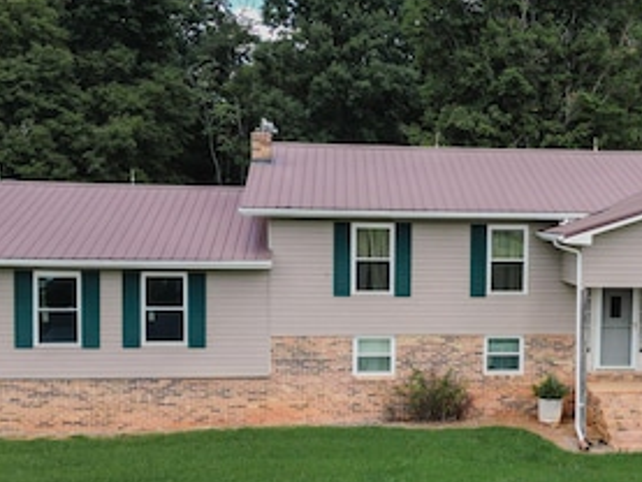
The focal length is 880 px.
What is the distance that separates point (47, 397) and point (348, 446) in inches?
228

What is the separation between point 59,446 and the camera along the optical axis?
15360mm

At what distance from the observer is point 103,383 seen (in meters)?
16.7

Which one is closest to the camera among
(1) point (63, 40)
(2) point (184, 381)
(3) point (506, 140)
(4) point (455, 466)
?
(4) point (455, 466)

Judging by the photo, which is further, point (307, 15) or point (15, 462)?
point (307, 15)

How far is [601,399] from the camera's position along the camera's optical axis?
1509 centimetres

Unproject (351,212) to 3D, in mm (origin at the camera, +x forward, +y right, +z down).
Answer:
(16397, 587, -518)

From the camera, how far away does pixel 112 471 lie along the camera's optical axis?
13594 millimetres

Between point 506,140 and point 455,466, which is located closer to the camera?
point 455,466

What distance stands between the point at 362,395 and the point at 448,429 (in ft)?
7.00

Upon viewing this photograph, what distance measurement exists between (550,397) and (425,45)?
21993mm

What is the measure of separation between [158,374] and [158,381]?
0.44 ft

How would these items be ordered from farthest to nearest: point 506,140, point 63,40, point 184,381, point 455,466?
point 63,40 → point 506,140 → point 184,381 → point 455,466

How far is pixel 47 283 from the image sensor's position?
1685cm

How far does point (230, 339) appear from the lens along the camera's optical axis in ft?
55.0

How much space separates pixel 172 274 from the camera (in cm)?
1681

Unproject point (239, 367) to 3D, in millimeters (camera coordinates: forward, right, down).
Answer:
(16743, -1445, 2352)

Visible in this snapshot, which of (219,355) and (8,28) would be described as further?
(8,28)

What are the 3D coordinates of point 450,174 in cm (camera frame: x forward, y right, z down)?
(1825, 270, -137)

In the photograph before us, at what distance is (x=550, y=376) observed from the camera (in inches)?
644

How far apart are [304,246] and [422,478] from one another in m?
5.83

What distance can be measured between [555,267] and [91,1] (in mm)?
30537

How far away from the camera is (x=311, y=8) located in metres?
41.4
